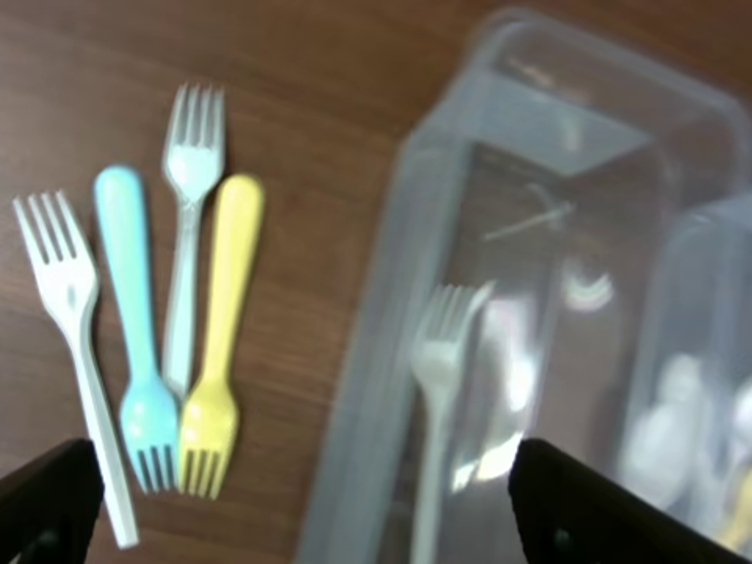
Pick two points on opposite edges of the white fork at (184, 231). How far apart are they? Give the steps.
Real span: about 15.3 cm
Edges: (166, 382), (202, 90)
Span in the image = sqrt((202 - 166)^2 + (382 - 90)^2) = 294 px
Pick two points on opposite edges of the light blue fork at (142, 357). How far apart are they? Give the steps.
Real span: about 15.9 cm
Edges: (120, 167), (158, 490)
Span in the image = sqrt((158 - 120)^2 + (490 - 167)^2) = 325 px
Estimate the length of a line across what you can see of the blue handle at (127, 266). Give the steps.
Real span: about 10.4 cm
Edges: (115, 166), (142, 376)
Span in the image = sqrt((142 - 115)^2 + (376 - 166)^2) = 212 px
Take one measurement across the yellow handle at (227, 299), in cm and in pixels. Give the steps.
Real span: about 10.4 cm
Edges: (218, 380), (243, 176)
Span in the image = sqrt((243 - 218)^2 + (380 - 176)^2) = 206 px
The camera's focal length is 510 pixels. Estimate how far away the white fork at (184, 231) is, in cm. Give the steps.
Distance from the camera = focal length * real span / span in the image = 510 * 15.3 / 294 = 26.5 cm
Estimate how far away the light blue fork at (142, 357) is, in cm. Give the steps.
Distance from the camera = focal length * real span / span in the image = 510 * 15.9 / 325 = 25.0 cm
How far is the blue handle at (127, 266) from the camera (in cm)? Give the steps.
Distance from the camera = focal length * real span / span in the image = 510 * 10.4 / 212 = 25.0 cm
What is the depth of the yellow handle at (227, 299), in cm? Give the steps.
Distance from the camera = focal length * real span / span in the image = 510 * 10.4 / 206 = 25.7 cm
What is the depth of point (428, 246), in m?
0.198
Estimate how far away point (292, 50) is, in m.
0.282
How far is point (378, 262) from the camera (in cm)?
27.9
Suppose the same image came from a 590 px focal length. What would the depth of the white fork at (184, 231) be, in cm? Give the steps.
Distance from the camera = focal length * real span / span in the image = 590 * 15.3 / 294 = 30.7 cm
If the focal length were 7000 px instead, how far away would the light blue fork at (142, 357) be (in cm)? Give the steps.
Distance from the camera = focal length * real span / span in the image = 7000 * 15.9 / 325 = 342.5 cm
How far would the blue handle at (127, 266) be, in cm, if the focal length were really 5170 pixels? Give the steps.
Distance from the camera = focal length * real span / span in the image = 5170 * 10.4 / 212 = 253.6 cm
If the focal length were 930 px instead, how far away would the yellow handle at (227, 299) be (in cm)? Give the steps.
Distance from the camera = focal length * real span / span in the image = 930 * 10.4 / 206 = 47.0 cm
